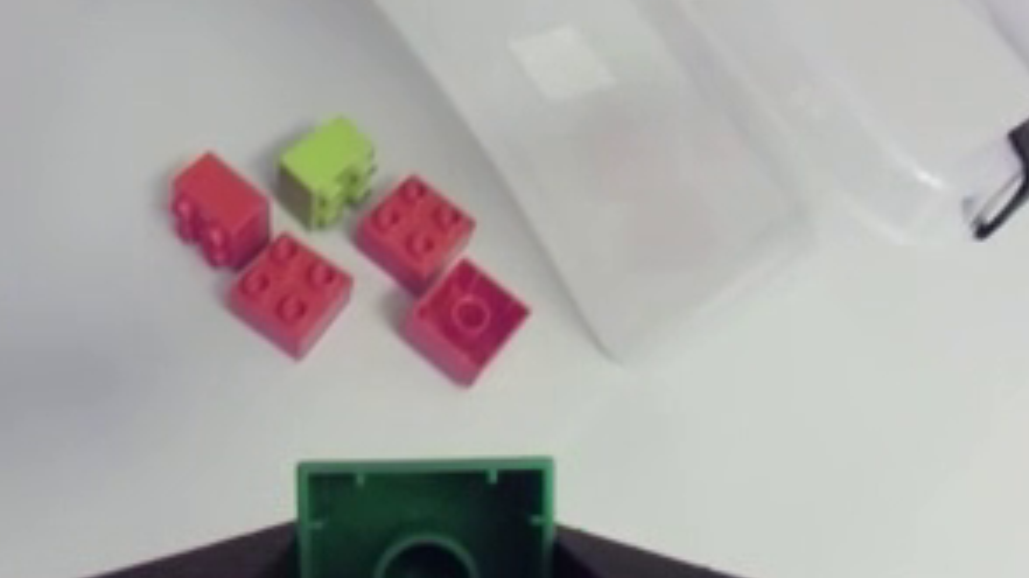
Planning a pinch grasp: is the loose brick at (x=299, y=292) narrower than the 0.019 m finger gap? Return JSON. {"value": false}
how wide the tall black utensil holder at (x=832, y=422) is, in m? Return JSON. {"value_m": null}
